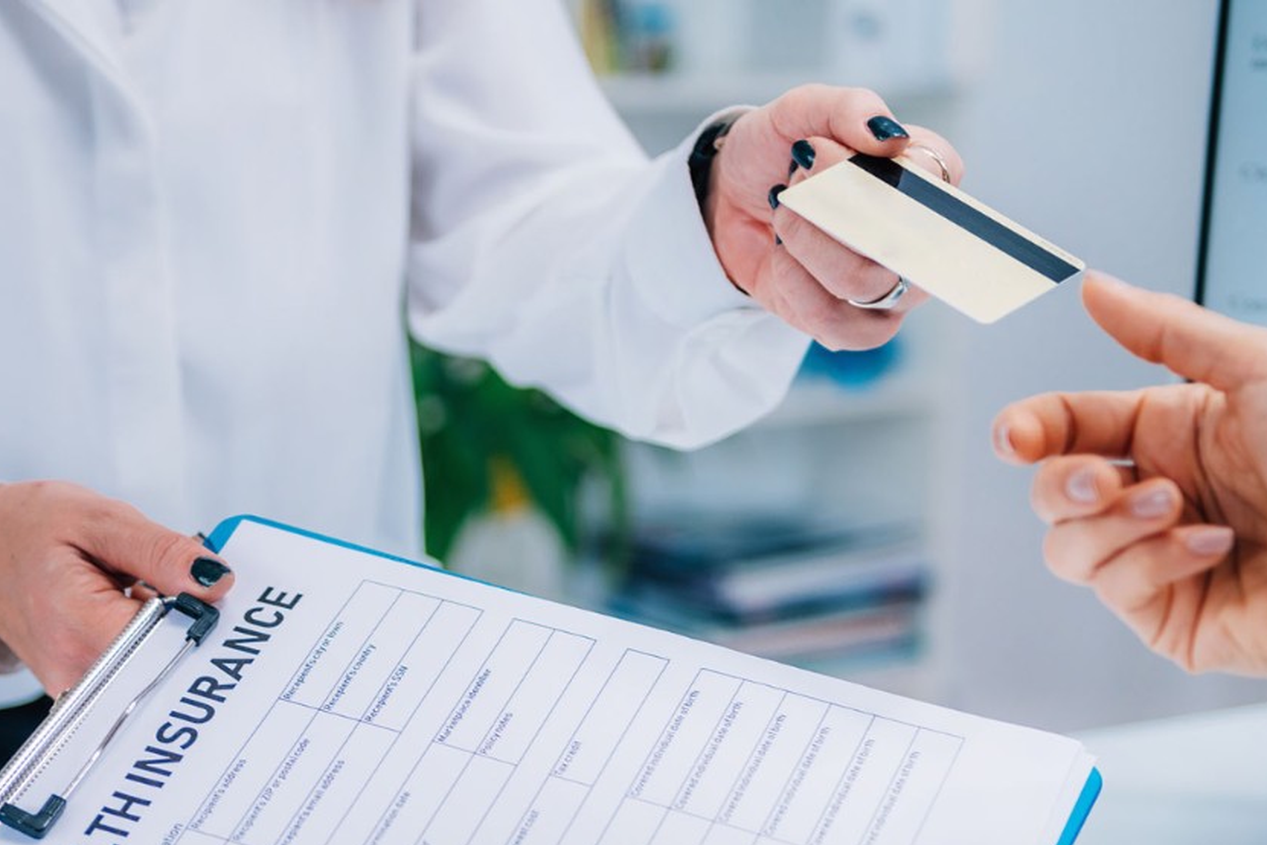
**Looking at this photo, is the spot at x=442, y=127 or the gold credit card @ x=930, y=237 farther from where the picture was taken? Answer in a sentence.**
Of the pair the spot at x=442, y=127 and the gold credit card @ x=930, y=237, the one farther out is the spot at x=442, y=127.

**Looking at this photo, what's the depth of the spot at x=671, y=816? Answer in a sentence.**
Relative to the camera, the spot at x=671, y=816 sits at a depth of 81.6 cm.

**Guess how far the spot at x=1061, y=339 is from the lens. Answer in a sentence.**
Relative to the camera, the spot at x=1061, y=339 sits at a depth of 139.6 cm.

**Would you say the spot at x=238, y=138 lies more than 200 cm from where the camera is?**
no

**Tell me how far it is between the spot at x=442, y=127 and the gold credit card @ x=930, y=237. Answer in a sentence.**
The straight-line distance between the spot at x=442, y=127 and the gold credit card @ x=930, y=237 is 37.2 cm.

